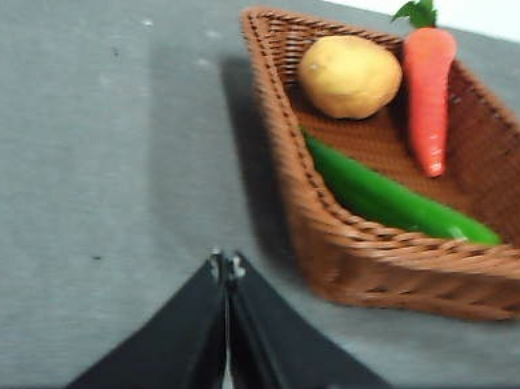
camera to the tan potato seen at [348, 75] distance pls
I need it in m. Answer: About 0.437 m.
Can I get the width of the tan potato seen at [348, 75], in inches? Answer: Probably around 3.0 in.
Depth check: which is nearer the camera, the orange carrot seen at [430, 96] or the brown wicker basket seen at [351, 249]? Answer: It's the brown wicker basket.
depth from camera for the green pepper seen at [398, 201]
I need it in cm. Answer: Roughly 34.0 cm.
